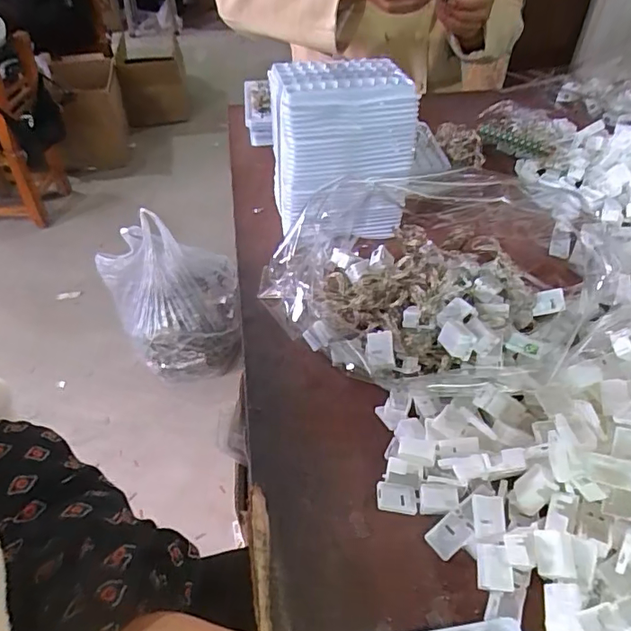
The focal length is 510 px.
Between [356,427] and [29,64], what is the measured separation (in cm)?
182.4

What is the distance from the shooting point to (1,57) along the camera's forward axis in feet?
4.856

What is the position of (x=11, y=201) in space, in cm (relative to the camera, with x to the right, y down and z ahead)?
(-110.6, -41.3, 185.9)

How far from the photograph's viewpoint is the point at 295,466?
37.5 cm

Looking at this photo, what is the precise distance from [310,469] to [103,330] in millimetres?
1193

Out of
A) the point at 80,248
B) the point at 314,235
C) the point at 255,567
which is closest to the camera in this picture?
the point at 255,567

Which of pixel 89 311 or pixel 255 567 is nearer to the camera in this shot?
pixel 255 567

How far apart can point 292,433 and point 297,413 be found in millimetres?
19

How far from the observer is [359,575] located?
0.324m

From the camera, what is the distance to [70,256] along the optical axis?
5.725 ft

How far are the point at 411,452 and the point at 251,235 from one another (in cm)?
29.8

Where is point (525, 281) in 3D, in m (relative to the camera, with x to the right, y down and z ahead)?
(0.184, -0.030, 0.448)

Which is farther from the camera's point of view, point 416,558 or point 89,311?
point 89,311

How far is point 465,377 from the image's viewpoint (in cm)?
38.6

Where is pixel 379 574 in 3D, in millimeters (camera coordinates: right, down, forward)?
(41, 165, 325)

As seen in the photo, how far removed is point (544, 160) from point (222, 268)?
866mm

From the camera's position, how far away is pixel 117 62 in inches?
90.32

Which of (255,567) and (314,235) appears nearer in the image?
(255,567)

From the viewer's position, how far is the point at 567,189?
63.4 centimetres

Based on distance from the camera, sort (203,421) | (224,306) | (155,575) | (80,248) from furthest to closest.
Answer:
(80,248) > (224,306) > (203,421) > (155,575)

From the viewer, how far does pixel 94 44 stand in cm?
219.2

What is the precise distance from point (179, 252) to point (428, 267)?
96.8 centimetres

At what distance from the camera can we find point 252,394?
1.393 ft
